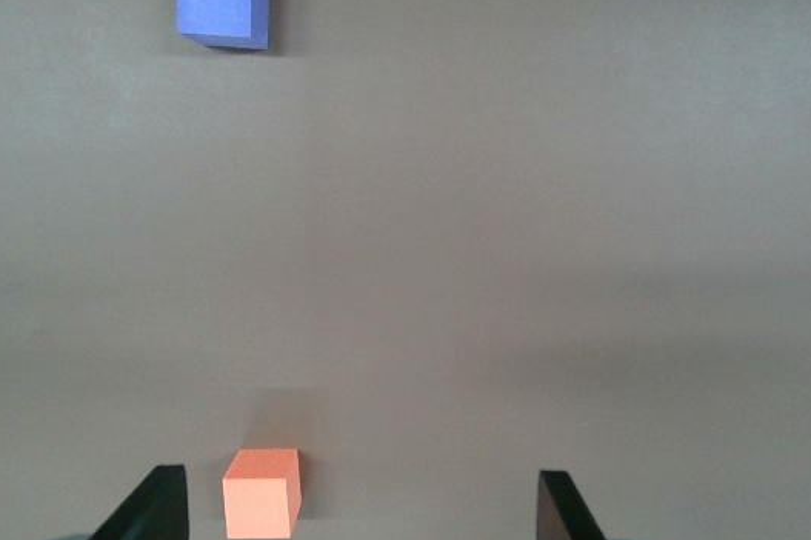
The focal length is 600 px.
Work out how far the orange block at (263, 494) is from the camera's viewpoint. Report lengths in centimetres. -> Roughly 55.3 centimetres from the viewpoint.
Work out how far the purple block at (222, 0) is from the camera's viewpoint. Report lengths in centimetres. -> Roughly 46.9 centimetres from the viewpoint.
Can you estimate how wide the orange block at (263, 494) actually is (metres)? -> Approximately 0.079 metres.
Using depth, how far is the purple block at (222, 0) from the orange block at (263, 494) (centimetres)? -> ~43.2 centimetres
